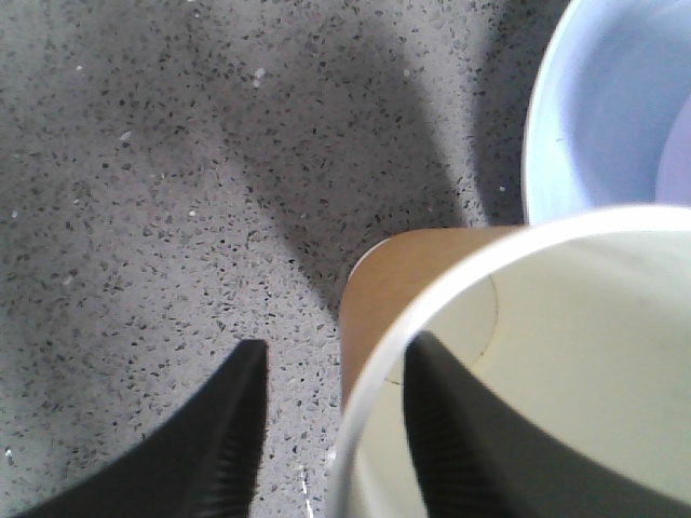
Depth of the point at 179,391 from the viewer?
20 cm.
How far is the point at 137,352 from where the picture was taken?
19 cm.
Check whether the distance from the camera to the point at 365,199 exceeds 35 cm. (Y/N)
N.
Is the point at 107,383 less than 10 cm out from the lens? (Y/N)
N.
From the point at 158,446, how far is the point at 365,199?
14 cm.
How do the point at 606,499 and the point at 200,273 compare, which is closer to the camera?
The point at 606,499.
Depth to the point at 158,446, please.
8 cm.
